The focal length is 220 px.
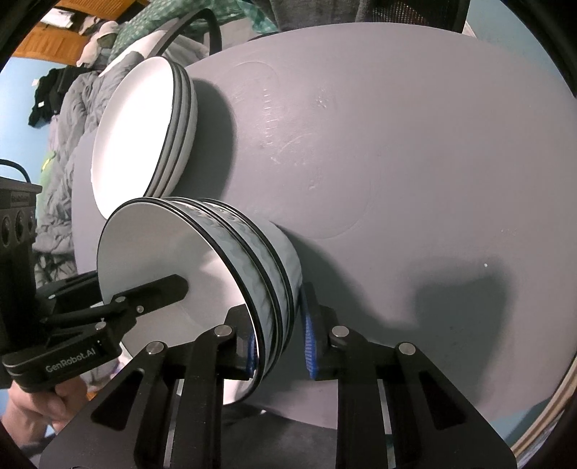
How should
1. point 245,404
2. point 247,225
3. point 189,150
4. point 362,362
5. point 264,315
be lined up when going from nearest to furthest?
point 362,362
point 264,315
point 247,225
point 189,150
point 245,404

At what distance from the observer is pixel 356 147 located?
0.131 metres

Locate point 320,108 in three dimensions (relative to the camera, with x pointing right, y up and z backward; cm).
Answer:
(2.8, 8.7, -13.6)

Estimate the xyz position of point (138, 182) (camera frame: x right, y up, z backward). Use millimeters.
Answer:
(-154, 55, -200)

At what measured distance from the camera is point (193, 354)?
0.063 m

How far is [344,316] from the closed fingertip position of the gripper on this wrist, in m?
0.053

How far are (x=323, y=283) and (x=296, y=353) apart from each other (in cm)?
6.7

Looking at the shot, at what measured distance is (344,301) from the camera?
145 mm

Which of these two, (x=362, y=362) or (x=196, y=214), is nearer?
(x=362, y=362)

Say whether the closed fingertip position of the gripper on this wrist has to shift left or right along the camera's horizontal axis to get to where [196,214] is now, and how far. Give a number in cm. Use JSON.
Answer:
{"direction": "left", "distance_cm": 3.7}

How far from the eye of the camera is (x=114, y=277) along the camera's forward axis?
0.384 feet

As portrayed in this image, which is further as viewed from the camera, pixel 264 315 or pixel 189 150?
pixel 189 150

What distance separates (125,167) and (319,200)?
0.735 ft

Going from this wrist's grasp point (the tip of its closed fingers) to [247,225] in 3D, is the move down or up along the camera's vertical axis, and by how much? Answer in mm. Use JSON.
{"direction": "up", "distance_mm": 41}

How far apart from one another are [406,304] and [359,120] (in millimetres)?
128

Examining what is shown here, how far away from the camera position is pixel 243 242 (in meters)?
0.095

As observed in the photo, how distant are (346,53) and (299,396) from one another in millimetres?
295

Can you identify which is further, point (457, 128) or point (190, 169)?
point (190, 169)

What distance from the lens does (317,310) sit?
0.093 meters

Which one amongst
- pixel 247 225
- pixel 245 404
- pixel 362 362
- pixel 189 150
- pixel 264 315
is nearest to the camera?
pixel 362 362

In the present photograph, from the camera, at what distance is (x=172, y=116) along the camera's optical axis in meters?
0.133

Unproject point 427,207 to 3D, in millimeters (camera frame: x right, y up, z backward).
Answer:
(94, 16, -118)

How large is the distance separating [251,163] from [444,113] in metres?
0.148

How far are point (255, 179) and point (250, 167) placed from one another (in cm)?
1.1

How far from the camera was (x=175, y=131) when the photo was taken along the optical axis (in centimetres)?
14.1

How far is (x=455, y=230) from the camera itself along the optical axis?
11.1cm

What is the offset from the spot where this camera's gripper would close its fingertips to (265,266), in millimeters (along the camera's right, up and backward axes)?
(-7, 22, 32)
